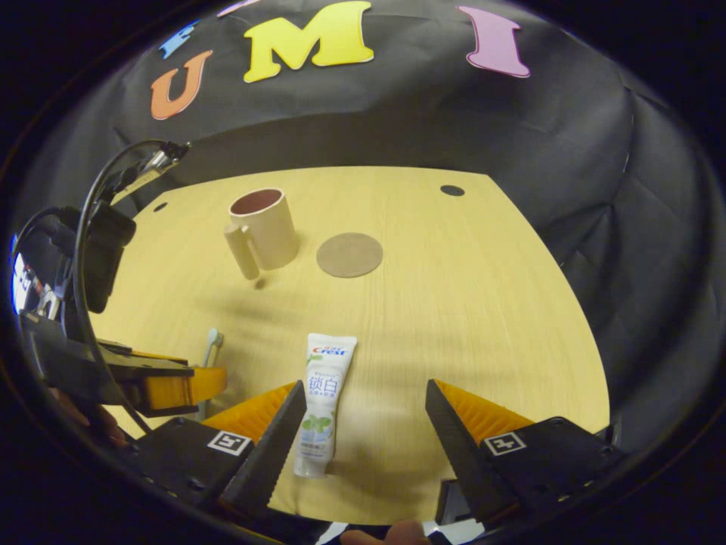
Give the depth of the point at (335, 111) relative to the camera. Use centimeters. approx. 48.0 cm
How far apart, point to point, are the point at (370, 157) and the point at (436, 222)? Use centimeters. approx. 32.4 cm
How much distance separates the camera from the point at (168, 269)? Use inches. approx. 13.0 in
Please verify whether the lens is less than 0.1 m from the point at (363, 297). no
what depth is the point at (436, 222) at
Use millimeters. approx. 400 mm
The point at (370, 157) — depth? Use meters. approx. 0.580 m
